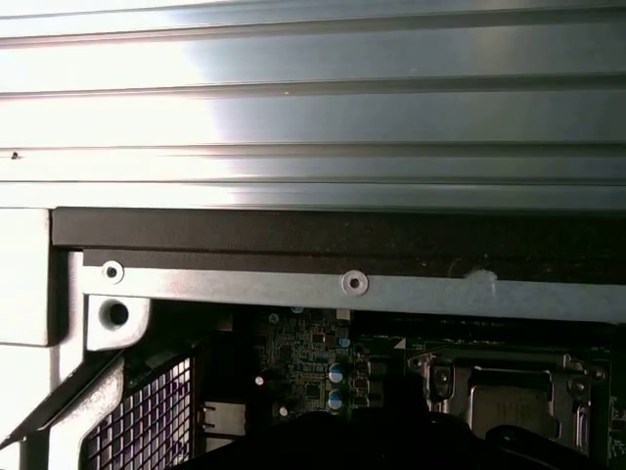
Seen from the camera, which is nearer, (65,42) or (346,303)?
(346,303)

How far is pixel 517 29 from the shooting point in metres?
0.222

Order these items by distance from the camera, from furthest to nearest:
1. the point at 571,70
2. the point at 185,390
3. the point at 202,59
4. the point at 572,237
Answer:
the point at 202,59, the point at 571,70, the point at 185,390, the point at 572,237

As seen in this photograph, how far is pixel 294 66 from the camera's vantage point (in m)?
0.240

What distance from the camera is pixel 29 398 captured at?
0.085 m

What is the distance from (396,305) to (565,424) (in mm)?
191

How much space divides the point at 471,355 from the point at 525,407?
3.6cm

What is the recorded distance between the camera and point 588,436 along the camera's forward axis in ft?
0.657

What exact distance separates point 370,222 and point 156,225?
0.042m

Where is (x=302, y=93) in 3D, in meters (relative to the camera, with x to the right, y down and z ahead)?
(-0.005, -0.092, 0.240)

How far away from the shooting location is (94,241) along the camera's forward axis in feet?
0.260

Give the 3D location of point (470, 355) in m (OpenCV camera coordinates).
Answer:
(0.088, 0.062, 0.211)

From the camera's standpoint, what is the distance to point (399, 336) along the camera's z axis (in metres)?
0.217

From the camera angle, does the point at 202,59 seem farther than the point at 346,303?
Yes

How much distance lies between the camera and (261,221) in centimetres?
7.4

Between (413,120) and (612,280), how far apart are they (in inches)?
7.22

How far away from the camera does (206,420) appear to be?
201mm
